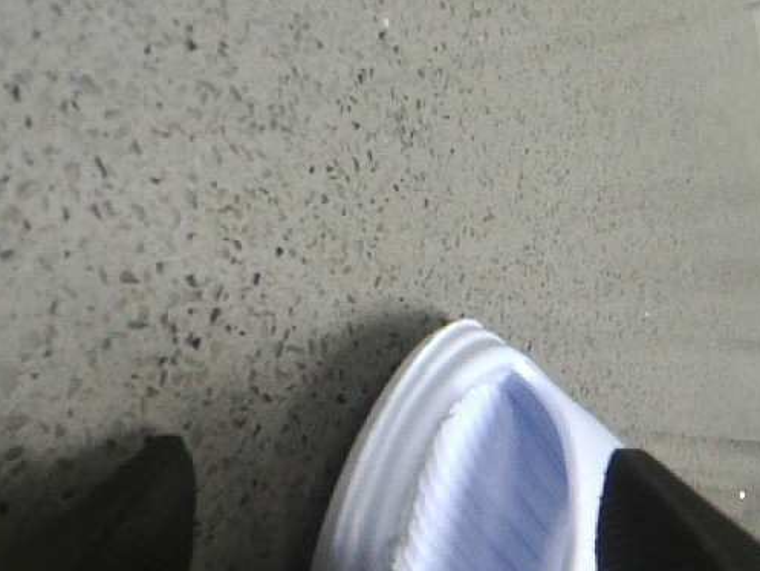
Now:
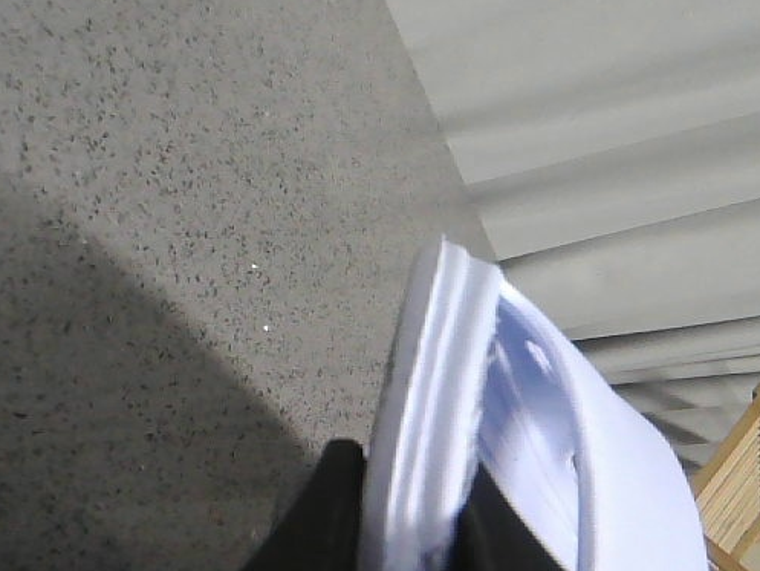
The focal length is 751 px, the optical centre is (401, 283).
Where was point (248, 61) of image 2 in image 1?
[667, 111]
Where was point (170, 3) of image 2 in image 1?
[621, 52]
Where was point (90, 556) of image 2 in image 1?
hidden
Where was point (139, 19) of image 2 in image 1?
[601, 65]
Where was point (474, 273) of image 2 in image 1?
moved
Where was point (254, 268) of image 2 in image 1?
[650, 316]
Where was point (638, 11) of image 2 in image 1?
out of view
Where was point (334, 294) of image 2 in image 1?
[704, 355]
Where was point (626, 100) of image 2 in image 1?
out of view
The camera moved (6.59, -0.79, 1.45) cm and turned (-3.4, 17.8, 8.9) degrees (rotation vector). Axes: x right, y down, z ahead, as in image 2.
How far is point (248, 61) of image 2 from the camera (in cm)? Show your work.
In image 1: (667, 111)
Lens distortion: small
Corrected for the turn = (667, 111) rotated by (3.4, -17.8, -8.9) degrees = (395, 53)
Disparity in x = 395 - 248 = 147 px
Pixels from centre = 395 - 401 = -6 px
Depth = (focal length * move right - pixels from centre * move ahead) / disparity = (751 * 6.59 - (-6) * 1.45) / 147 = (4949.09 - (-8.7)) / 147 = 4957.79 / 147 = 33.7 cm
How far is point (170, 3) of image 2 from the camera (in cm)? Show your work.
In image 1: (621, 52)
Lens distortion: small
Corrected for the turn = (621, 52) rotated by (3.4, -17.8, -8.9) degrees = (344, -2)
Disparity in x = 344 - 170 = 174 px
Pixels from centre = 344 - 401 = -57 px
Depth = (focal length * move right - pixels from centre * move ahead) / disparity = (751 * 6.59 - (-57) * 1.45) / 174 = (4949.09 - (-82.65)) / 174 = 5031.74 / 174 = 28.9 cm
